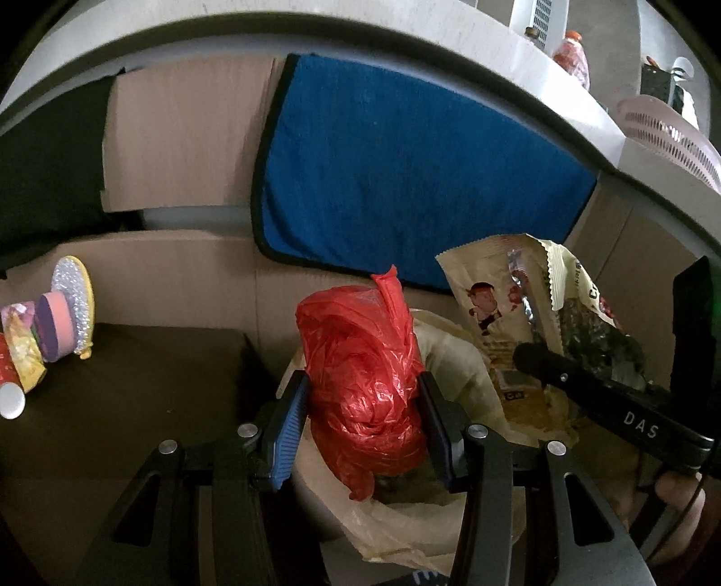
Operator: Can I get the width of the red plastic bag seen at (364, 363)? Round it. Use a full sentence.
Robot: For the red plastic bag seen at (364, 363), the width is 0.04 m.
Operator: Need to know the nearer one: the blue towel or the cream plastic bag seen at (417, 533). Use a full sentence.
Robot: The blue towel and the cream plastic bag seen at (417, 533) differ in depth, and the closer of them is the cream plastic bag.
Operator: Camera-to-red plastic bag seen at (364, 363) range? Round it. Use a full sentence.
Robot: Seen from the camera, the red plastic bag seen at (364, 363) lies at a depth of 0.10 m.
